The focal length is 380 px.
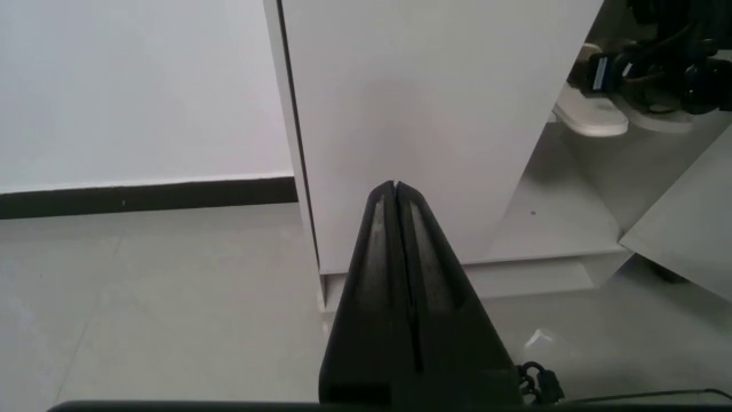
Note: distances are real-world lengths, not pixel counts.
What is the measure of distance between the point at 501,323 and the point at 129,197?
0.657m

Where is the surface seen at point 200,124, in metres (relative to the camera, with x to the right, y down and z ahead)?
(-0.244, -0.134, 0.567)

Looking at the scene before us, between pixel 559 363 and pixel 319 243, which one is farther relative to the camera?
pixel 559 363

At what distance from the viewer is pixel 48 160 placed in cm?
59.1

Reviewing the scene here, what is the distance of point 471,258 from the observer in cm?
48.6

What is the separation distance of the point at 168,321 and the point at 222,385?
0.135 m

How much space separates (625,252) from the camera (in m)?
0.531

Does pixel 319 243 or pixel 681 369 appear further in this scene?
pixel 681 369

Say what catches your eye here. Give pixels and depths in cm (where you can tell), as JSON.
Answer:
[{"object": "floor", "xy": [150, 309], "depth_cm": 57.5}, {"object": "white slippers", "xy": [589, 111]}]

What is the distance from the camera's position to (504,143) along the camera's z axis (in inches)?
13.24

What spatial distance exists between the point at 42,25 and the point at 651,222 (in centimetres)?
79.8

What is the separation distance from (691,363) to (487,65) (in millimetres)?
586

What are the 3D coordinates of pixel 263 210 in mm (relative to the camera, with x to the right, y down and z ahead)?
(-178, -4, 682)

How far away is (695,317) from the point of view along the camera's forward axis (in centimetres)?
58.9

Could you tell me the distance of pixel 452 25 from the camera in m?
0.250

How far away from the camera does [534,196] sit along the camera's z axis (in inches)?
21.74

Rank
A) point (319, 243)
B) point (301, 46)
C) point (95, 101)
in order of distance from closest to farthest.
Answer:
point (301, 46), point (319, 243), point (95, 101)

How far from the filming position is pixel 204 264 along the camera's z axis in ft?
2.033
